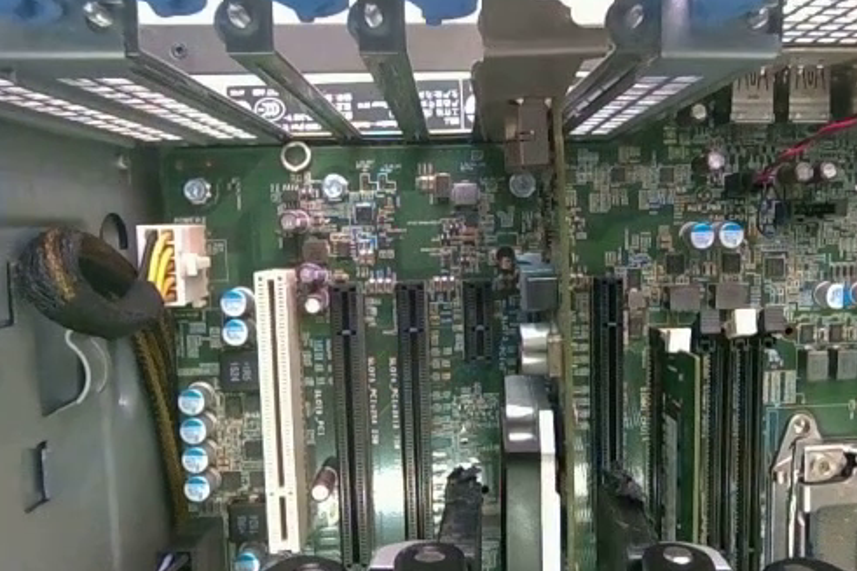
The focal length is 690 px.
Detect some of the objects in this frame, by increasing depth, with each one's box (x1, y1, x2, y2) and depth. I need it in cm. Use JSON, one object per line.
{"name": "black braided cable", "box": [17, 227, 189, 526], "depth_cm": 15.1}
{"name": "white power connector", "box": [136, 224, 211, 307], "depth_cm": 19.5}

